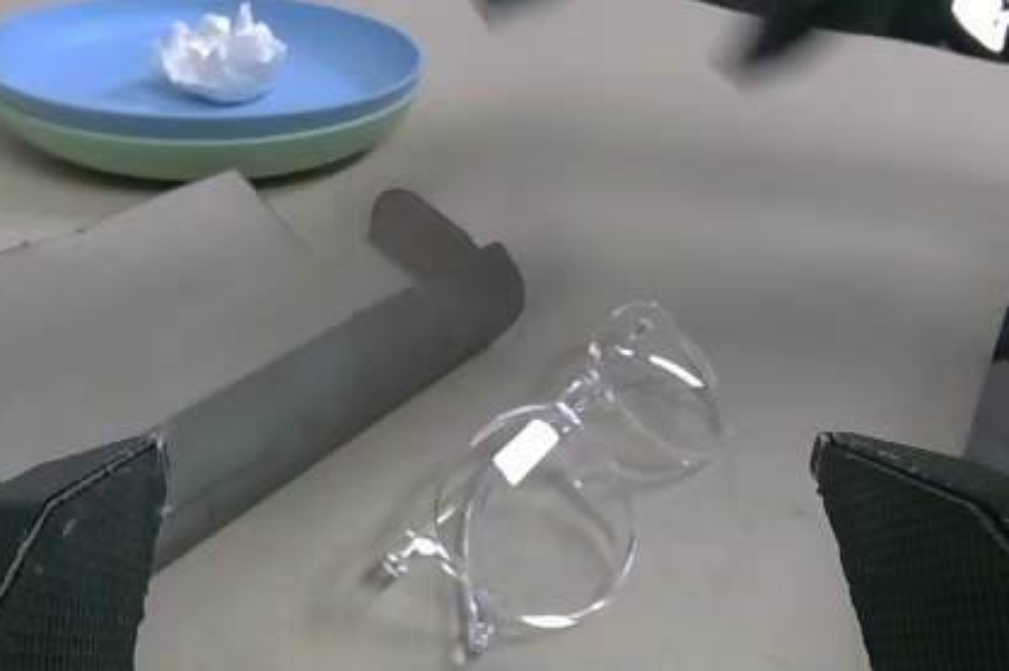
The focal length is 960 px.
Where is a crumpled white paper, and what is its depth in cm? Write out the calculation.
Location: (223, 47)
Endpoints: (184, 89), (257, 23)
Span in the image = √((257 - 184)² + (89 - 23)²) = 98 px
True span ≈ 4.6 cm
Distance = focal length · true span / span in the image = 960 · 4.6 / 98 = 45.1 cm
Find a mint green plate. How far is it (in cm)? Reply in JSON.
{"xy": [172, 150], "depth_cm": 37.0}
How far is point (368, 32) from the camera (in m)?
0.484
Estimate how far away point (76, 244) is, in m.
0.319
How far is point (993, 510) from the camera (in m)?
0.073
